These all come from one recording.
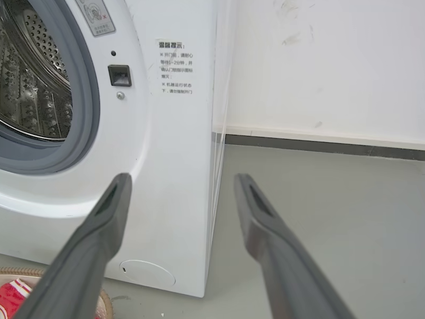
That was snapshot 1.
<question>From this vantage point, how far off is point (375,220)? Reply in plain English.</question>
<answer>It's 74.9 centimetres away.</answer>
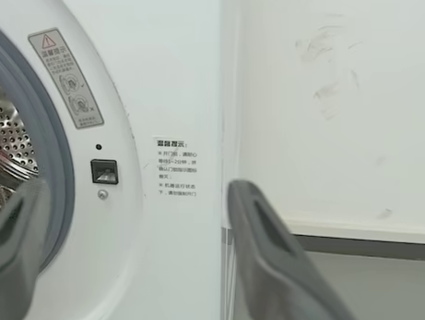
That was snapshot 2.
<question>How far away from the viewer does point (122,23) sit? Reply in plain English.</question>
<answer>The camera is 30.3 centimetres from point (122,23).</answer>
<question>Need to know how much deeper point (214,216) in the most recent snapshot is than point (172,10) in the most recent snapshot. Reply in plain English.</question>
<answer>Just about 6.4 centimetres.</answer>
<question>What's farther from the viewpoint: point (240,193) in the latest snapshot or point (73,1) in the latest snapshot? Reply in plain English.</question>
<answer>Point (73,1) in the latest snapshot, by depth.</answer>
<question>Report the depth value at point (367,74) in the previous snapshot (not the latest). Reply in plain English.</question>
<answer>Somewhere near 80.7 centimetres.</answer>
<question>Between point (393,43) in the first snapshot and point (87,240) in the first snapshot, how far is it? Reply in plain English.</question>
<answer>I get 91.7 centimetres.</answer>
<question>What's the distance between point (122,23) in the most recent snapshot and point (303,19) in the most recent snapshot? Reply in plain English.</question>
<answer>Close to 64.5 centimetres.</answer>
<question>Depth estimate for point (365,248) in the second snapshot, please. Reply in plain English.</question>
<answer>105.7 centimetres or so.</answer>
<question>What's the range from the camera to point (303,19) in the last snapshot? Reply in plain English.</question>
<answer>88.4 centimetres.</answer>
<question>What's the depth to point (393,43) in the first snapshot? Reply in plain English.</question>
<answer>Looks like 74.9 centimetres.</answer>
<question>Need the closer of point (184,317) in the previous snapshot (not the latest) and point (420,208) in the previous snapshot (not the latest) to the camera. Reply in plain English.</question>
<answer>Point (184,317) in the previous snapshot (not the latest) is nearer.</answer>
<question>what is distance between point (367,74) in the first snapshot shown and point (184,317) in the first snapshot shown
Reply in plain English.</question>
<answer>Around 81.3 centimetres, point to point.</answer>
